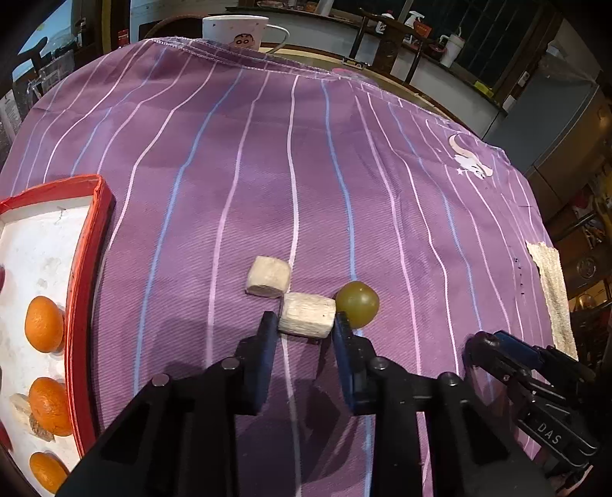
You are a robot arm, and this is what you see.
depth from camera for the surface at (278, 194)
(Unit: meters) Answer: The surface at (278, 194) sits about 0.162 m away.
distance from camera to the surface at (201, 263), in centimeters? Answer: It's about 12.7 cm away.
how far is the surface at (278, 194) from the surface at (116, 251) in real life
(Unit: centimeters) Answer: ~12.1 cm
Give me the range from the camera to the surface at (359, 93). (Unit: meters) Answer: Maybe 0.292 m.
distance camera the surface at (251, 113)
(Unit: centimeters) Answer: It's about 21.3 cm away.
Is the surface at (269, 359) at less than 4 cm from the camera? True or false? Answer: false
